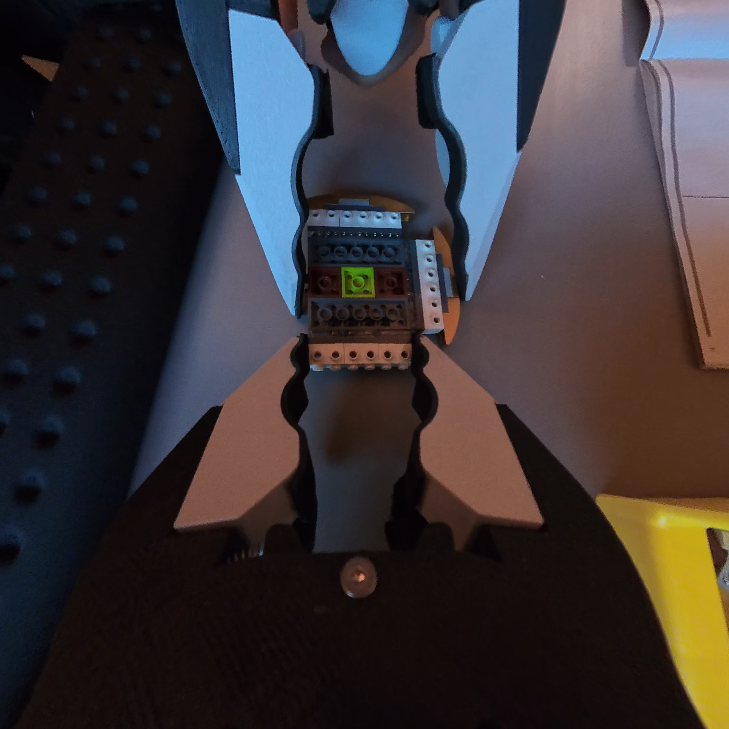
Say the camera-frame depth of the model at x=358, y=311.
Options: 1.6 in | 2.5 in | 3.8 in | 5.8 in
5.8 in
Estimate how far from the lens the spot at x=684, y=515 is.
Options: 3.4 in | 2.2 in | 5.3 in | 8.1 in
3.4 in
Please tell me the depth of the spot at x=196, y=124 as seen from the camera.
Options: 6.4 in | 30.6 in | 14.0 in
6.4 in
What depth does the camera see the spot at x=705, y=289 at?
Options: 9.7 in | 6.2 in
6.2 in
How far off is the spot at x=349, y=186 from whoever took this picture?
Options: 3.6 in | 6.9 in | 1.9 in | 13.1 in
6.9 in
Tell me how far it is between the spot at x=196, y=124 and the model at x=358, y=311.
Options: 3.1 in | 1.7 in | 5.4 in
5.4 in
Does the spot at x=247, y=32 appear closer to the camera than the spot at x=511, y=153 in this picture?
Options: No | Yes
Yes
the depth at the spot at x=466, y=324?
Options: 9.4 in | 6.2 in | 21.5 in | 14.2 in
6.2 in
